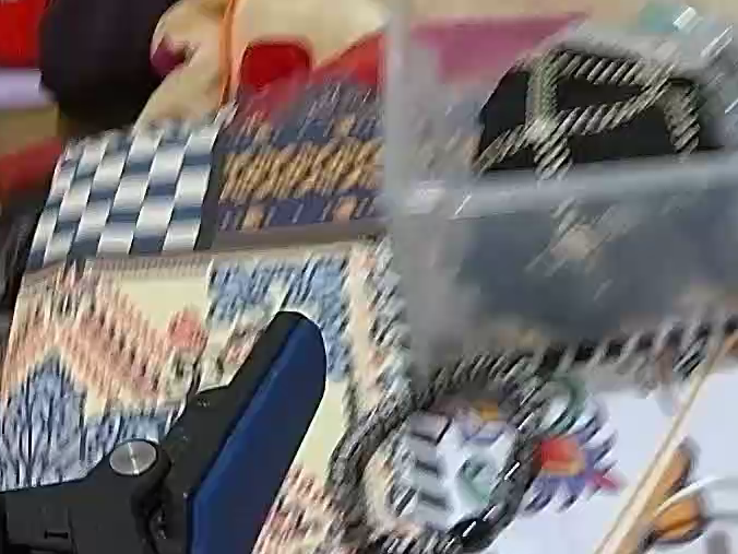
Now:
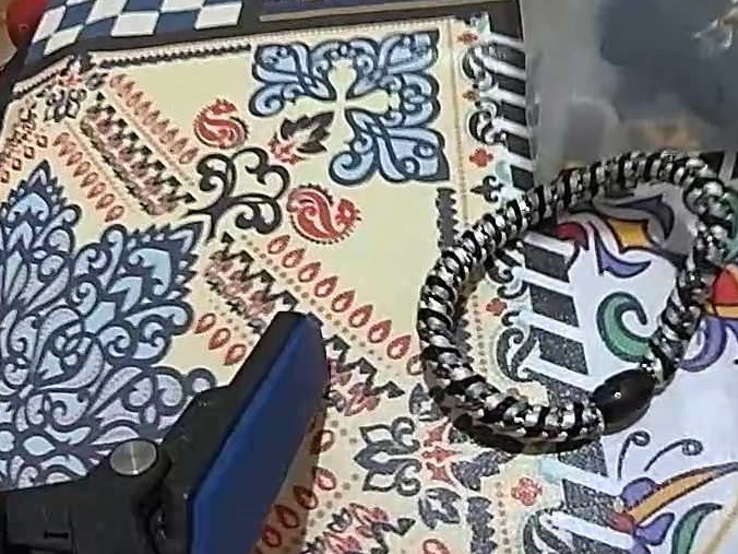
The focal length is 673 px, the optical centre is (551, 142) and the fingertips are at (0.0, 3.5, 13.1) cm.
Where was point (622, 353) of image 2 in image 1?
[474, 500]
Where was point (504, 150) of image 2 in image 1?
[394, 354]
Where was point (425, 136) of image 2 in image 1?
[336, 344]
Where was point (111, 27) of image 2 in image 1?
[97, 243]
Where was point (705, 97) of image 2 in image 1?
[542, 310]
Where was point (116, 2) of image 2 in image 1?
[99, 218]
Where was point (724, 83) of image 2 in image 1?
[555, 300]
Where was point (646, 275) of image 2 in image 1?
[499, 442]
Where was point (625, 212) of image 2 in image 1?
[486, 393]
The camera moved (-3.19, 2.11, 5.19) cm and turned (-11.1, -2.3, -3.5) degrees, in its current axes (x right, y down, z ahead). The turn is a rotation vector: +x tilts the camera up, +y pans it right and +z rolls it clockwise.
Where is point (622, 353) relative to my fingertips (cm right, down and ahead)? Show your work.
In image 1: (474, 500)
Lens distortion: too large to triangulate
Depth by eye ~ 12.7 cm
Right of the camera = (x - centre x) * depth / focal length = (622 - 551) * 12.7 / 673 = 1.3 cm
Down from the camera = (y - centre y) * depth / focal length = (353 - 142) * 12.7 / 673 = 4.0 cm
Offset = (right, down, depth) - fingertips = (1.3, 4.0, 12.7) - (0.0, 3.5, 13.1) = (1.3, 0.5, -0.4) cm
Between the fingers? yes
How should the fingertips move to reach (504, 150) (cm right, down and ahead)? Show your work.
In image 1: (394, 354)
Lens distortion: too large to triangulate
Depth by eye ~ 15.8 cm
Right of the camera = (x - centre x) * depth / focal length = (504 - 551) * 15.8 / 673 = -1.1 cm
Down from the camera = (y - centre y) * depth / focal length = (150 - 142) * 15.8 / 673 = 0.2 cm
Offset = (right, down, depth) - fingertips = (-1.1, 0.2, 15.8) - (0.0, 3.5, 13.1) = (-1.1, -3.3, 2.7) cm
Between the fingers? no
